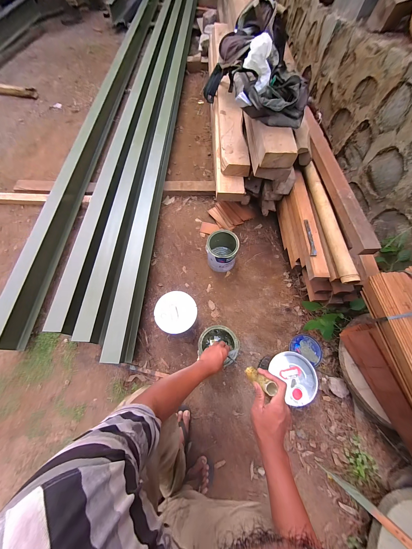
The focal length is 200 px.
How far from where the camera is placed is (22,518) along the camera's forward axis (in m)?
0.13

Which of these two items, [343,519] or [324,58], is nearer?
[343,519]

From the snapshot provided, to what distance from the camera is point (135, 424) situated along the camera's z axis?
285 mm

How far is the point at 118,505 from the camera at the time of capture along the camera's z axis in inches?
6.43

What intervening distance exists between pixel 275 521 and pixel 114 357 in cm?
62.7

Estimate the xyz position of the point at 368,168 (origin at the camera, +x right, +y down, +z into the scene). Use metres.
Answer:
(0.909, -0.592, 1.091)

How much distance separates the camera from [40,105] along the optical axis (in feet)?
5.80

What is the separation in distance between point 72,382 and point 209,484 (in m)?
0.73

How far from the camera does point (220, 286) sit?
3.609 ft

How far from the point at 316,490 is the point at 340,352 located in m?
0.56

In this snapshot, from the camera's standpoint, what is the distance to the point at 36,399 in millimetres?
885

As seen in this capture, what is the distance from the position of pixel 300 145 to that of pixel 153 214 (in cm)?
82.6

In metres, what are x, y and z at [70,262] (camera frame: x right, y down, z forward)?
(-0.630, -0.054, 0.909)

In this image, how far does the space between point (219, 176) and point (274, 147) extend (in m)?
0.33

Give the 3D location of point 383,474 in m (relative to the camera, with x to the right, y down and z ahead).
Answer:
(0.720, 0.813, 0.791)

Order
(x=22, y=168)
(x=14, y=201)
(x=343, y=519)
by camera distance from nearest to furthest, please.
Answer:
(x=343, y=519) → (x=14, y=201) → (x=22, y=168)

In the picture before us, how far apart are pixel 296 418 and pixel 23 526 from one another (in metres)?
1.05

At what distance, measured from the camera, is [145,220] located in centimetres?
99.8

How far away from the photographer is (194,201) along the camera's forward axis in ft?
4.31

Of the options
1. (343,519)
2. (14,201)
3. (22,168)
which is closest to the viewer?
(343,519)

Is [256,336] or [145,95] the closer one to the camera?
[256,336]

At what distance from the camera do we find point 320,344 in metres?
0.98

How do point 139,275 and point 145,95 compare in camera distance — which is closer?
point 139,275
